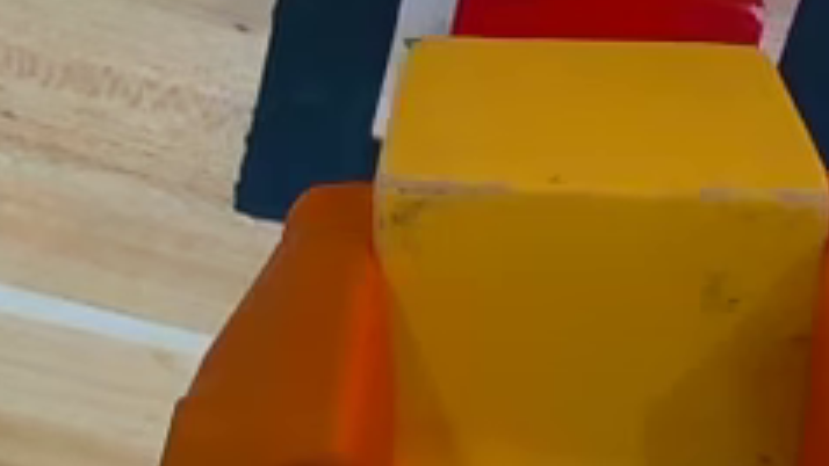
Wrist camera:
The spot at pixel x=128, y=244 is 0.0 in above the table.
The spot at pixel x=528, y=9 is 1.5 in above the table.
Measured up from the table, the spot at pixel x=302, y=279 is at 4.1 in.
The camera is 8.3 in above the table.
